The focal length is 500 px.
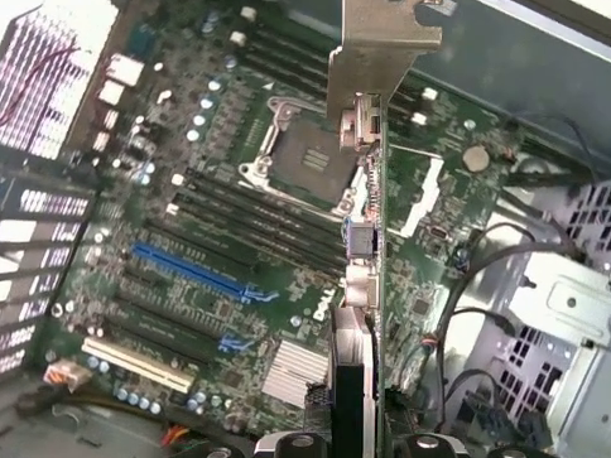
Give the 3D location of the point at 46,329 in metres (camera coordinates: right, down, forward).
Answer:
(-0.202, 0.079, 0.393)

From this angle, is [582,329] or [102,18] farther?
[102,18]

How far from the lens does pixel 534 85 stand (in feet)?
1.026

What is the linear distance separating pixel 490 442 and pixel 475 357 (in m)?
0.098

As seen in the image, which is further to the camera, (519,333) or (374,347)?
(519,333)

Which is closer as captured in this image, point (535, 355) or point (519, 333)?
point (535, 355)

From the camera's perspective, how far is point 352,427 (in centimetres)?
12.8

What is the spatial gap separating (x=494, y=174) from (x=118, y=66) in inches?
11.48

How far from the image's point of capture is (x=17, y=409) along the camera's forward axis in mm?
331

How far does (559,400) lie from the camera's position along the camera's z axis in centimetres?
30.5

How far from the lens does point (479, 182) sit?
386 mm

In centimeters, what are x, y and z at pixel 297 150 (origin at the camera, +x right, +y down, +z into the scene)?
(-0.6, -6.0, 38.8)

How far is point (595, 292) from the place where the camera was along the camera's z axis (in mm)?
302

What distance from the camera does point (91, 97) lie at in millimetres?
365

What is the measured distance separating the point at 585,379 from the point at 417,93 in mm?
235

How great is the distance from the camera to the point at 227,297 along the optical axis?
1.274 ft

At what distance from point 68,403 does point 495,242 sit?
0.346 m

